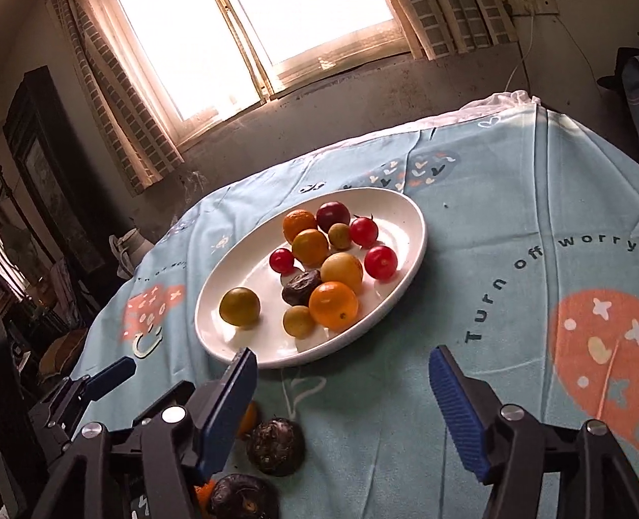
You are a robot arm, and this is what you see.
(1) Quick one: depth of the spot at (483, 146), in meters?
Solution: Approx. 0.36 meters
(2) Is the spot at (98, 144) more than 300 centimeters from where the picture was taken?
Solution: No
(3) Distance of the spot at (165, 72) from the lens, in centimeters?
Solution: Approx. 111 centimeters
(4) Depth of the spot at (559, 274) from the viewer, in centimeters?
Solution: Approx. 18 centimeters
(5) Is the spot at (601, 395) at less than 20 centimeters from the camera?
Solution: Yes
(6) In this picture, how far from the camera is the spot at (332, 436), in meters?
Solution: Approx. 0.18 meters
